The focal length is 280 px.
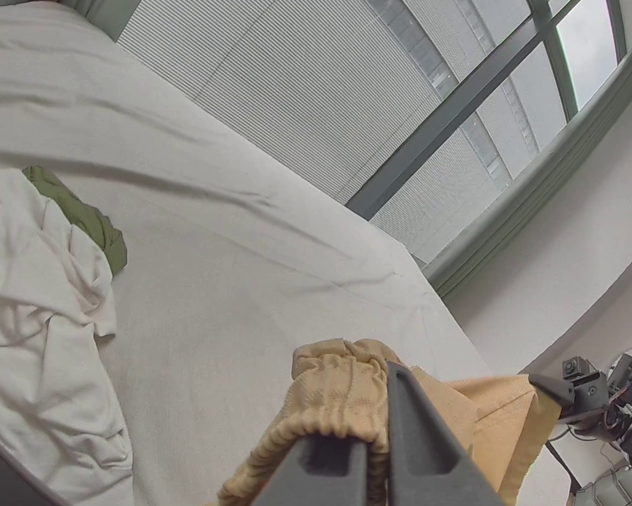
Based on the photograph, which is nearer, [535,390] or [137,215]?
[535,390]

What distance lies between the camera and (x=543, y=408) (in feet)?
0.779

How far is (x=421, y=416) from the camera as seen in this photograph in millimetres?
62

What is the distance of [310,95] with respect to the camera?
1.120 metres

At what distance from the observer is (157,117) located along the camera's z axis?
622 mm

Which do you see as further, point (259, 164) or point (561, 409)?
point (259, 164)

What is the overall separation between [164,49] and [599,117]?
2668 millimetres

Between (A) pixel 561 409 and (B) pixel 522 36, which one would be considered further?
(B) pixel 522 36

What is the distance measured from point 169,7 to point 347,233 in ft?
3.578

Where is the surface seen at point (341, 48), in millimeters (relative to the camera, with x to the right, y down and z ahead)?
(80, -864, 1011)

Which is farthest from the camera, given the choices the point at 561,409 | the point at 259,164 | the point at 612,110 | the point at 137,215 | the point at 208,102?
the point at 612,110

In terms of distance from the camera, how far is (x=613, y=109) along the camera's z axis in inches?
47.78

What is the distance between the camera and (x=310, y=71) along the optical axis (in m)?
1.052

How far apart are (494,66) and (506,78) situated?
90mm

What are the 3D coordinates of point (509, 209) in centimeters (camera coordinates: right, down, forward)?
(126.0, -26.9, 156.0)

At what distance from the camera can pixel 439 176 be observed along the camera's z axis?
56.51 inches

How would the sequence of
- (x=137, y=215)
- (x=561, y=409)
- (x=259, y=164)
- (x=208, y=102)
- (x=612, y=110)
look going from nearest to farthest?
(x=561, y=409) < (x=137, y=215) < (x=259, y=164) < (x=208, y=102) < (x=612, y=110)

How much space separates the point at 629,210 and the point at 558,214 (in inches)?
20.65

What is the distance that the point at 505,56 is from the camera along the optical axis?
3.413 ft

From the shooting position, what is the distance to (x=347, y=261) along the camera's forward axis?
0.828 meters

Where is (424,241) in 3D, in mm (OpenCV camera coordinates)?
(695, -69, 1724)

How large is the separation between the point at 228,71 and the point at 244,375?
109.5cm

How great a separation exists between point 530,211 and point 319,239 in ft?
5.731
